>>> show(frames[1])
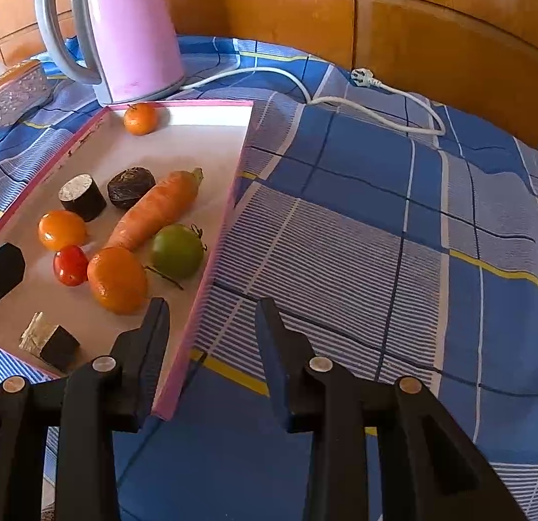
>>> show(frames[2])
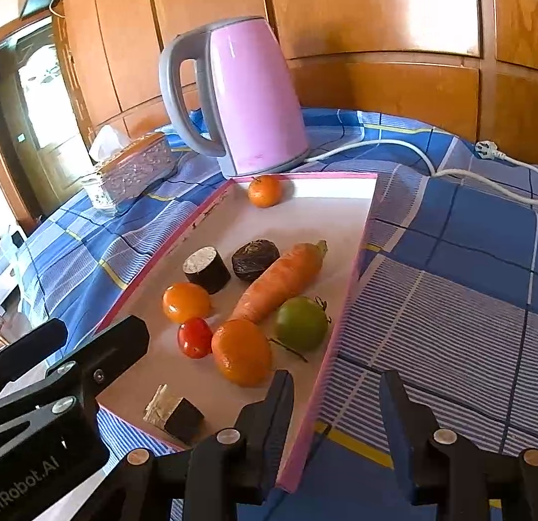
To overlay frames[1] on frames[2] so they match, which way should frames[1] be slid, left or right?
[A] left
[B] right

B

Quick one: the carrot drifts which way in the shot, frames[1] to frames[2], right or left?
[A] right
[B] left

A

